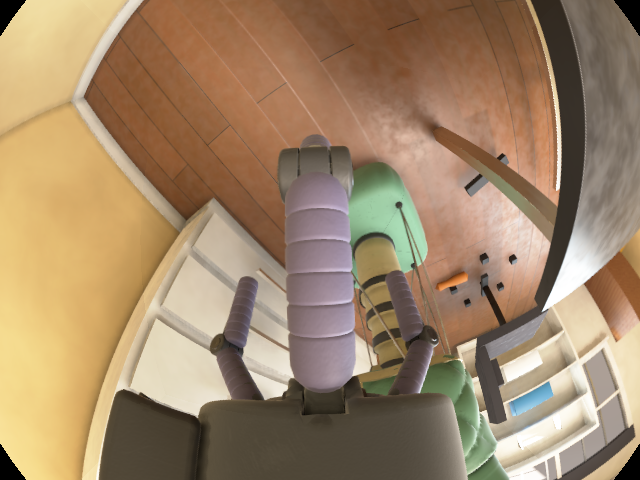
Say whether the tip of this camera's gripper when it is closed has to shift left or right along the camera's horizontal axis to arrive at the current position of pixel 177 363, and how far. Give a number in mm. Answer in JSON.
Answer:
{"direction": "left", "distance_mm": 408}

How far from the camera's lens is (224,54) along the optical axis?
590 mm

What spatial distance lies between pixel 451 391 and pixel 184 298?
75.1 cm

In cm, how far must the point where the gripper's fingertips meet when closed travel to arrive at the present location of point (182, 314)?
66.9

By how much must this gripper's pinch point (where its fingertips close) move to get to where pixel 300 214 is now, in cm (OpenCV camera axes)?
(-0.4, -0.9, -9.0)

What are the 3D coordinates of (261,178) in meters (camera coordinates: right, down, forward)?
(-0.251, -0.263, 0.934)

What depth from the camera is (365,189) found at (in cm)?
77.2

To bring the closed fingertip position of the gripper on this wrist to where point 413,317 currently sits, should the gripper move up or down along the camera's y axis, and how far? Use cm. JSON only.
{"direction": "down", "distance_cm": 4.0}

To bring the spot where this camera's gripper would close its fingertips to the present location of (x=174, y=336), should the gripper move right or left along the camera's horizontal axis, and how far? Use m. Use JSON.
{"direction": "left", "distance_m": 0.427}

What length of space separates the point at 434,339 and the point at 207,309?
2.491ft

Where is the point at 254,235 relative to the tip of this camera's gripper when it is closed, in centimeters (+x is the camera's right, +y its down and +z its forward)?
(-33.4, -2.7, 100.1)

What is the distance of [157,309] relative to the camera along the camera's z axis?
544 mm

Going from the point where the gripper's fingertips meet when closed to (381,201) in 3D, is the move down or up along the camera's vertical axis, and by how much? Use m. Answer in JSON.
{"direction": "up", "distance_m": 0.139}

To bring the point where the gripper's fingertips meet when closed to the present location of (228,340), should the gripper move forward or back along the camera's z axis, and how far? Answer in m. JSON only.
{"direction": "back", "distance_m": 0.022}

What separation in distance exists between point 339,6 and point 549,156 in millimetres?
1284

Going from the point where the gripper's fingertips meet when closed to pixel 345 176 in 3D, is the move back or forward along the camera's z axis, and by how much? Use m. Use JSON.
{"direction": "back", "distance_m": 0.086}

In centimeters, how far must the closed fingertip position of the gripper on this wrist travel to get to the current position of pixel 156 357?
63.1

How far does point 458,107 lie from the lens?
27.46 inches

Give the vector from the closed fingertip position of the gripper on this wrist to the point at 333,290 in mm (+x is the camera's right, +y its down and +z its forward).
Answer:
(2, 5, -93)

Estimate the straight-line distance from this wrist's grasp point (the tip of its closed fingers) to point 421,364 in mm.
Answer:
85
